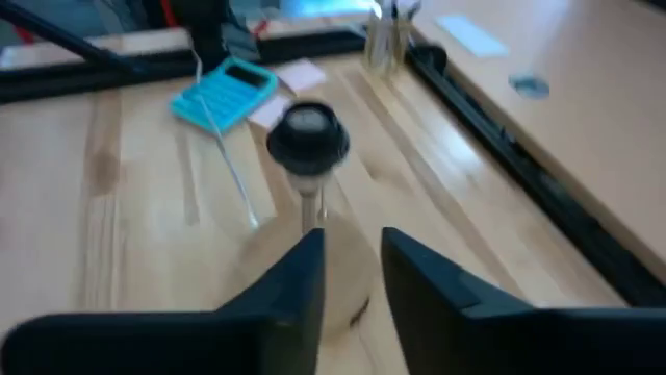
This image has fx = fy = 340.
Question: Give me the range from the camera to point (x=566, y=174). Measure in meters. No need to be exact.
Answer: approximately 0.51 m

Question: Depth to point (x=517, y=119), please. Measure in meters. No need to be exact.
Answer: approximately 0.59 m

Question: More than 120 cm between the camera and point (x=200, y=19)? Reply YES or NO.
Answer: NO

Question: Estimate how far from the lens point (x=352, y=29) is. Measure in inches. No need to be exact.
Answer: approximately 29 in

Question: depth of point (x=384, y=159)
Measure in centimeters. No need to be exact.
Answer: approximately 51 cm

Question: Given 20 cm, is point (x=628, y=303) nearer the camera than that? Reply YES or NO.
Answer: NO

